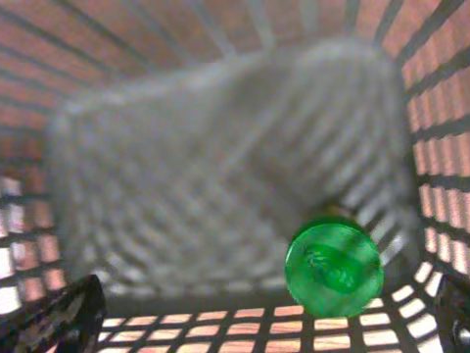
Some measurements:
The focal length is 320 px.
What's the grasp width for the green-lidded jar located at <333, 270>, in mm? ~64 millimeters
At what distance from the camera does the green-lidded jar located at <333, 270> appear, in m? ~0.210 meters
